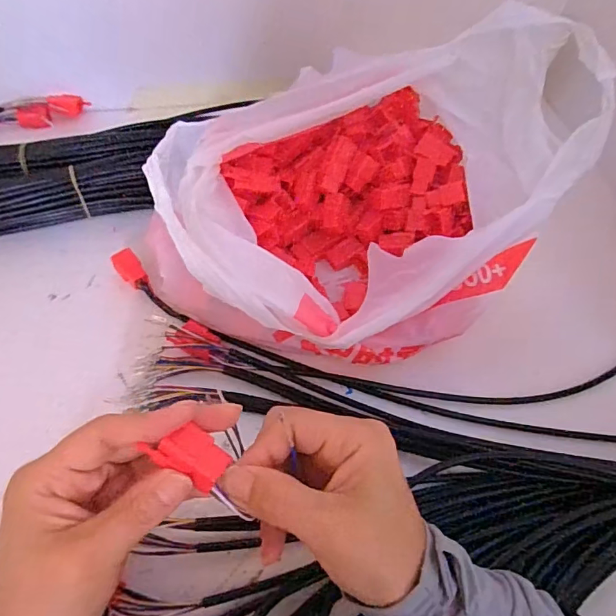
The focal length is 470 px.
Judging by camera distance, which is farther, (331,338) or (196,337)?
(196,337)

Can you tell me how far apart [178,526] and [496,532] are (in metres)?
0.189

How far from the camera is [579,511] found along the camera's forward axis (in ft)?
0.932

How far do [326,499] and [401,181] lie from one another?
11.27 inches

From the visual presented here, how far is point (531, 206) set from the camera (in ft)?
1.083

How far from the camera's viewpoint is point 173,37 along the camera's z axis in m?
0.621

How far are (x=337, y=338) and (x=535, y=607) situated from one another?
176 mm

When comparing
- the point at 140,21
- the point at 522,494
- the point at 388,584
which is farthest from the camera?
the point at 140,21

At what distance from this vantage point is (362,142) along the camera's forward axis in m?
0.411

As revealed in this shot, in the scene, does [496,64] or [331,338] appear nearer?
[331,338]

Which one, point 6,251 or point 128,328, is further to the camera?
point 6,251

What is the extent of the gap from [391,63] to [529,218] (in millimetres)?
169

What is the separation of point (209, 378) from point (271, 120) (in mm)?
200

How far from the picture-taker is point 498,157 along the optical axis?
37.2 cm

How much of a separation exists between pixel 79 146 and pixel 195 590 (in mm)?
400

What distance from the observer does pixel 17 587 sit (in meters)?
0.187

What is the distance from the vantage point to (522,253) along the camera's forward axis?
352mm

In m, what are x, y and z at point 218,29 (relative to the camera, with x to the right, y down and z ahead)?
(-0.118, -0.368, 0.630)

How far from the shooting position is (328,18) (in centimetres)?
63.8

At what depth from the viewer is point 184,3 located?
1.987 feet

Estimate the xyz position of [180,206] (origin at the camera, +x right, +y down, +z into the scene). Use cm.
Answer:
(-8.9, -7.1, 33.3)

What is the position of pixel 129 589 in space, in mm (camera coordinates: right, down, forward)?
(-101, 158, 263)

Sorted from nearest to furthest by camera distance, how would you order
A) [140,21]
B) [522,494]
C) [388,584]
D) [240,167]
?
[388,584], [522,494], [240,167], [140,21]
